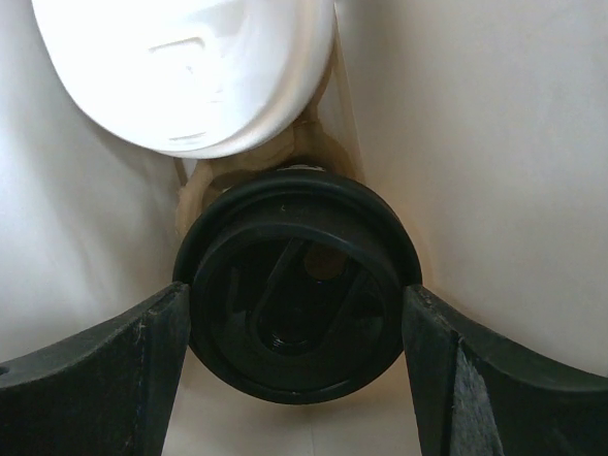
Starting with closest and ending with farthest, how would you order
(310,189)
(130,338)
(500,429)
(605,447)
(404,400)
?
1. (605,447)
2. (500,429)
3. (130,338)
4. (310,189)
5. (404,400)

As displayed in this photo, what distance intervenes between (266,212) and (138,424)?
2.67 inches

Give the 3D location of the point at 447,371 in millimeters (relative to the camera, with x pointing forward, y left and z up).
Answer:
(97, -32, -32)

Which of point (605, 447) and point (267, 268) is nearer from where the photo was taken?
point (605, 447)

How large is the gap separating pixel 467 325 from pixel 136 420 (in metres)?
0.08

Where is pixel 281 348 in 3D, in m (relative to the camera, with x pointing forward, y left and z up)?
(0.153, 0.008, -0.041)

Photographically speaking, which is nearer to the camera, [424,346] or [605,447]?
[605,447]

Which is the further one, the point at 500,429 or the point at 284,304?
the point at 284,304

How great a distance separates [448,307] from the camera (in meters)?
0.12

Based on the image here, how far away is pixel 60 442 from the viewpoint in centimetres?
7.1

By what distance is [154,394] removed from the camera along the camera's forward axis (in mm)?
113

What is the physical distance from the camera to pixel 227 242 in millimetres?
138

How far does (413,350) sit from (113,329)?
0.08 metres

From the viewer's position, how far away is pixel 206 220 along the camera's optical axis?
14.8cm

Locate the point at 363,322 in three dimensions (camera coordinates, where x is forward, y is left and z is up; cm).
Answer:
(14.6, -2.0, -3.1)

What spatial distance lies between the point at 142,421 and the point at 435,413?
71mm

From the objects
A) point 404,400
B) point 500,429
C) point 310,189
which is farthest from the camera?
point 404,400

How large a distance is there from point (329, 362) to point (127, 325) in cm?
7.3

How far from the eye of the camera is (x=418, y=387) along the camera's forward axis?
122 mm

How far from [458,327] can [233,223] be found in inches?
2.96

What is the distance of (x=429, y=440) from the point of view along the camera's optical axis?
0.11m

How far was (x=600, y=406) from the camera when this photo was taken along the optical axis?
46 millimetres

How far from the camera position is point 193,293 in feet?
0.48
